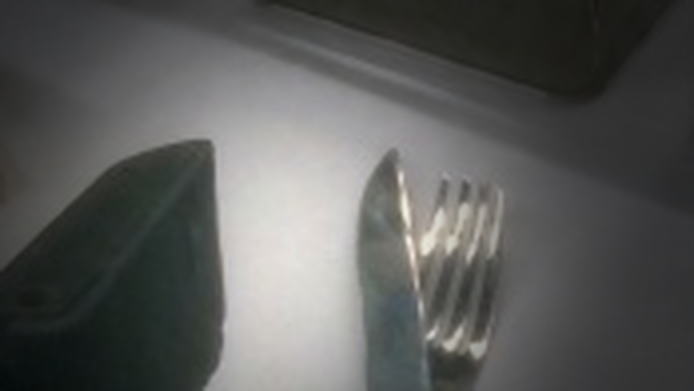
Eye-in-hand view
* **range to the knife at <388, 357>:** 201mm
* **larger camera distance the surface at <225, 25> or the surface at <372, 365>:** The surface at <225, 25>
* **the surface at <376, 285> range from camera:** 218mm
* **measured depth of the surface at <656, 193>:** 226mm
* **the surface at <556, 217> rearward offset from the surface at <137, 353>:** 151mm
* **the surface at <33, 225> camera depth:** 274mm
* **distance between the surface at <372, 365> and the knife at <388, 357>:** 4mm
